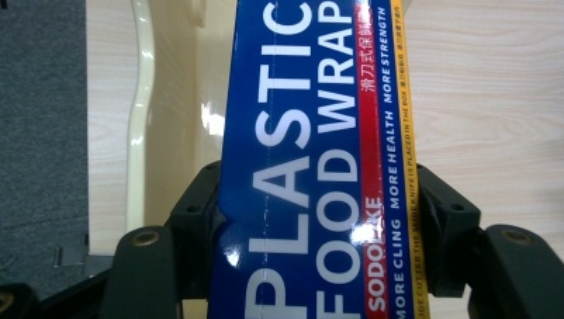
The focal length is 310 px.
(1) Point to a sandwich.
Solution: The camera can't see the sandwich from here.
(2) Check if the point at 78,183 is closer to camera than the box at 321,162. (Y/N)
Solution: N
